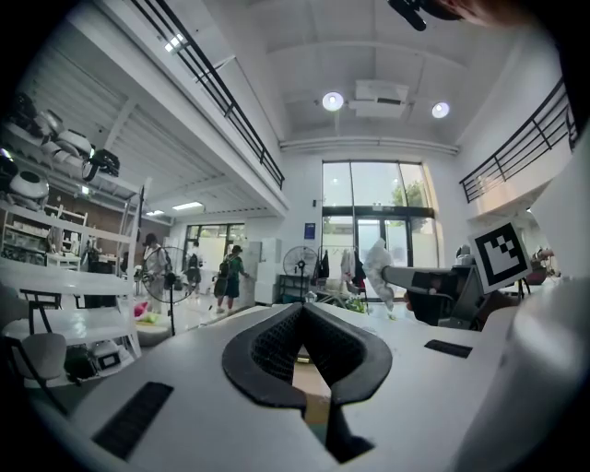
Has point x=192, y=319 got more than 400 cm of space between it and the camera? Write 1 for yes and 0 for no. 0
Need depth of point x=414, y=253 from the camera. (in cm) 326.1 cm
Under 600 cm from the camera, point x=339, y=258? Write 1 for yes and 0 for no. 1
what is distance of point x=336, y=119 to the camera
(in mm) 3215 mm
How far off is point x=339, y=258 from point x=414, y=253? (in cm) 220.0 cm
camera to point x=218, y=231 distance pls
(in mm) 4859 mm
